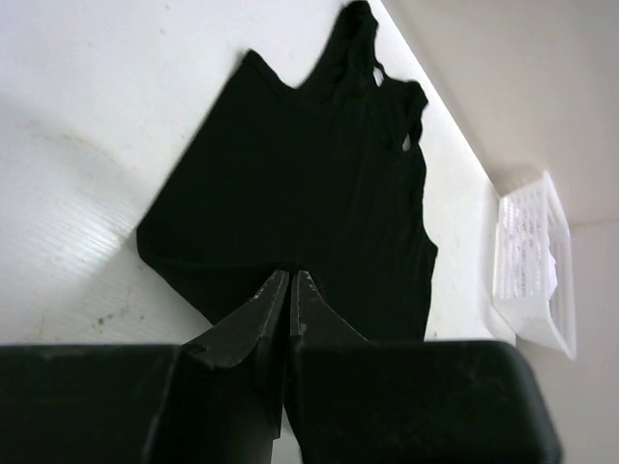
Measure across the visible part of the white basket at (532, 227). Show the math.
Physical size ≈ 33.0 cm
Edge pixels: (527, 186), (536, 341)
Apparent size = √((536 − 527)² + (341 − 186)²) = 155 px
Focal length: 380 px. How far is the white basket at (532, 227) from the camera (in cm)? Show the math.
Distance = focal length × physical size / apparent size = 380 × 33.0 / 155 = 80.9 cm
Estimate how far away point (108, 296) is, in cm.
24.9
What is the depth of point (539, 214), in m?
0.776
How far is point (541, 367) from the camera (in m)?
0.827
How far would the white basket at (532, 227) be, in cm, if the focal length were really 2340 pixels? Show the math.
Distance = focal length × physical size / apparent size = 2340 × 33.0 / 155 = 498.2 cm
